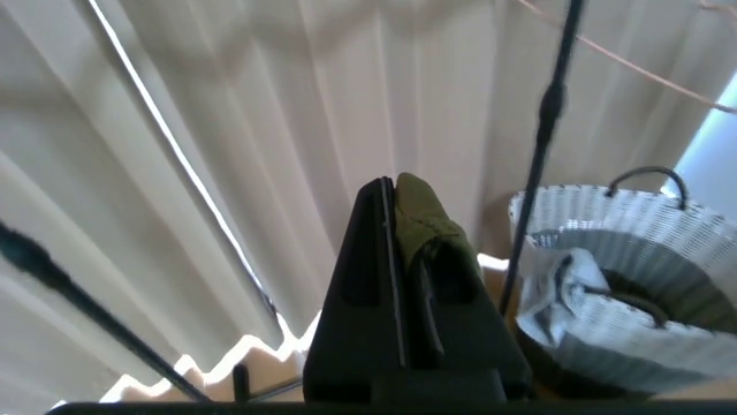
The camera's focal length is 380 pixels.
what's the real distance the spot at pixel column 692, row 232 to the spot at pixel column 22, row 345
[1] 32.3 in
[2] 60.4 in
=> 2
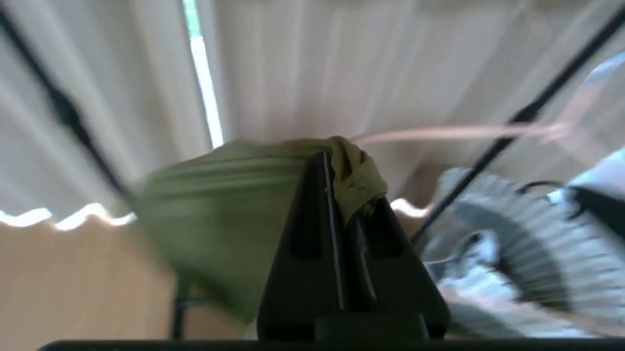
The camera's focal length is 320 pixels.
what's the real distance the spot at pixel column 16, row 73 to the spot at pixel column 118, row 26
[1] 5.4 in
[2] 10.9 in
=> 2
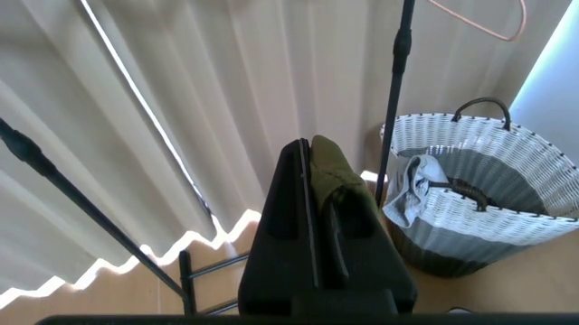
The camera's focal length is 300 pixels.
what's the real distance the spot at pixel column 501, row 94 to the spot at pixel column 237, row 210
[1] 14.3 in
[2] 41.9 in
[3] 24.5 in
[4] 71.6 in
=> 2
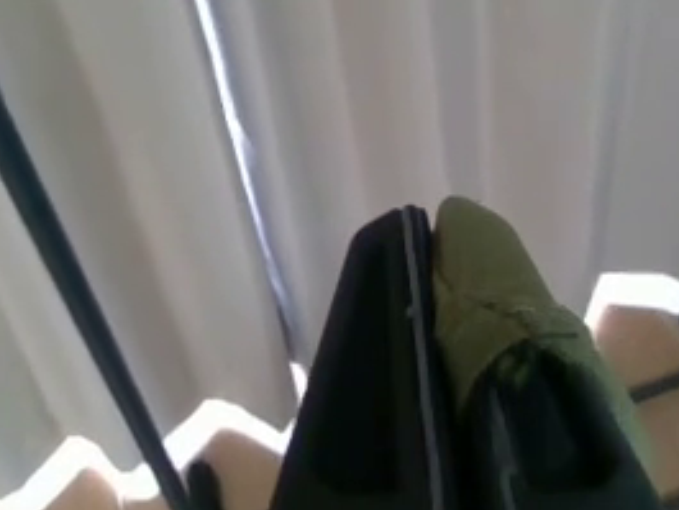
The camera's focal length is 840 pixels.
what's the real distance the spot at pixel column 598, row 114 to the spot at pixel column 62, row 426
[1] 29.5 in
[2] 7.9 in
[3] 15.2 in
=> 1
